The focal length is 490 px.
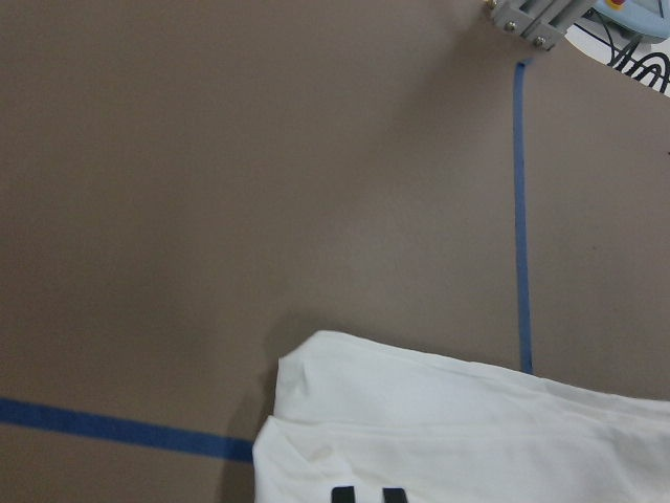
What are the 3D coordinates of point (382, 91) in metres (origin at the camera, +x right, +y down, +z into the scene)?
(0.035, -0.122, 0.367)

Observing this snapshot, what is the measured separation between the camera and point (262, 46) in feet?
1.113

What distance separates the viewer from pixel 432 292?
1.052 ft

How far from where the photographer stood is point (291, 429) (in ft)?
0.831

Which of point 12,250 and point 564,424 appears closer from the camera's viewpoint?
point 12,250

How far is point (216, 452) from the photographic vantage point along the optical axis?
0.241 meters

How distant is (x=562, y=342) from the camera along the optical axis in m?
0.346

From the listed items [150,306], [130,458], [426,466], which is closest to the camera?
[130,458]

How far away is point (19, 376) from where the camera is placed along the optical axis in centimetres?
22.2

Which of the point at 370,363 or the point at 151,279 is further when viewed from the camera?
the point at 370,363

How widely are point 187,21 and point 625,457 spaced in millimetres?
415

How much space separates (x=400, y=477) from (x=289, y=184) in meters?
0.183

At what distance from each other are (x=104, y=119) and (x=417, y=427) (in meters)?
0.251

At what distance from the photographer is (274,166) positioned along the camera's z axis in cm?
31.0

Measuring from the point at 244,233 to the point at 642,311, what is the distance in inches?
12.58

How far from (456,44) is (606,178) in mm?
177

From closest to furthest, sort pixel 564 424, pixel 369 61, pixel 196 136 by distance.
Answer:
pixel 196 136 < pixel 564 424 < pixel 369 61

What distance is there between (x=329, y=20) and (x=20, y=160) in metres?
0.236

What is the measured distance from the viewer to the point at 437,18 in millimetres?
418

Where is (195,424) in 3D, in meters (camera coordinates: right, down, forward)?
(-0.070, 0.085, 0.242)

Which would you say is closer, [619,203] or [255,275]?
[255,275]

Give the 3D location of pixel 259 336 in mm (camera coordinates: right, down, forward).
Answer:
(-42, 46, 269)

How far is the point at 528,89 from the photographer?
0.431 meters
